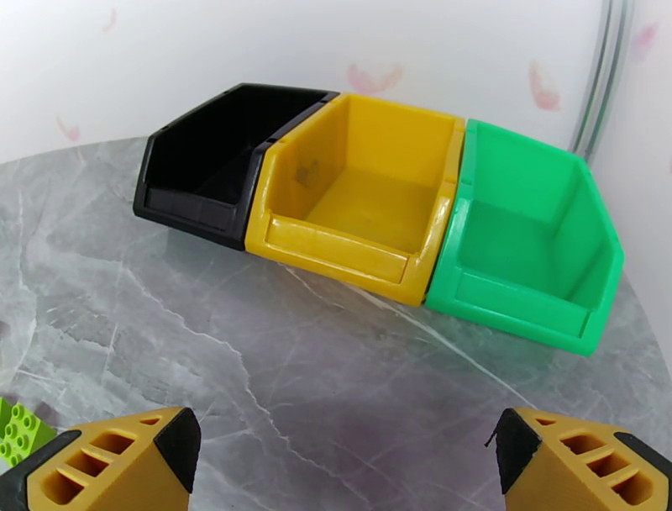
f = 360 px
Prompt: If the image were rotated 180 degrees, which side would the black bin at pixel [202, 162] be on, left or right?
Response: right

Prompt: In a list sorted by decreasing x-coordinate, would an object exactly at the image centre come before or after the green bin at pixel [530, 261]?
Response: after

